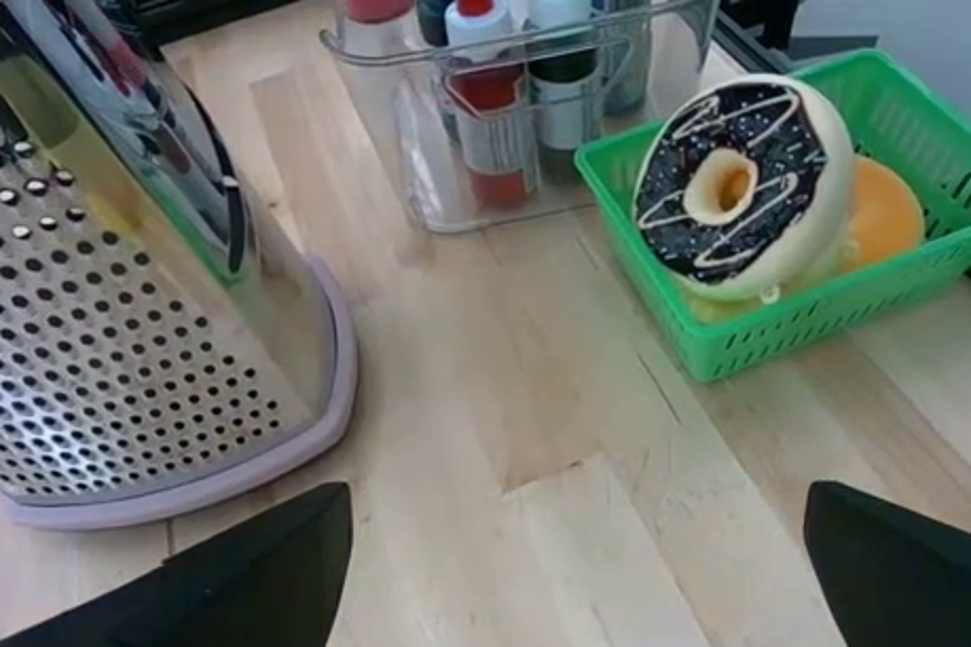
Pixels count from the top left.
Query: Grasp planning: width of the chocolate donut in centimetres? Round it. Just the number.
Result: 8
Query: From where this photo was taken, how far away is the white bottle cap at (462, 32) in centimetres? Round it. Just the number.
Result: 28
